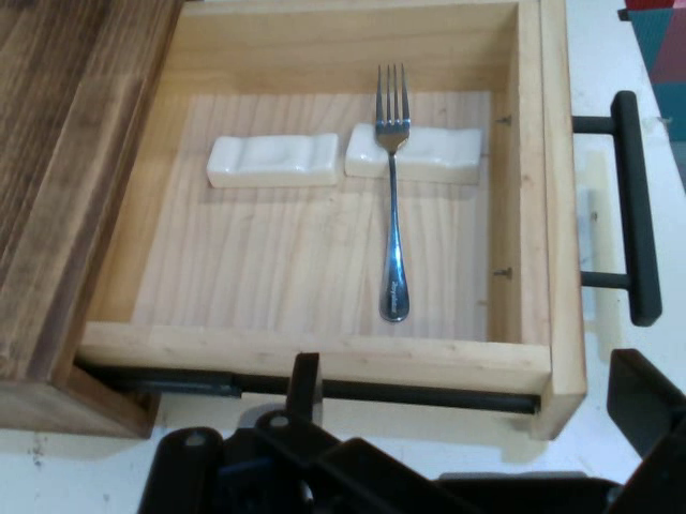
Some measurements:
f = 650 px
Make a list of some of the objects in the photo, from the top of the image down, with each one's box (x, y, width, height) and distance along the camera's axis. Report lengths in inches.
- wooden drawer: [66, 0, 519, 438]; 19.7 in
- silver metal fork: [375, 64, 36, 258]; 19.9 in

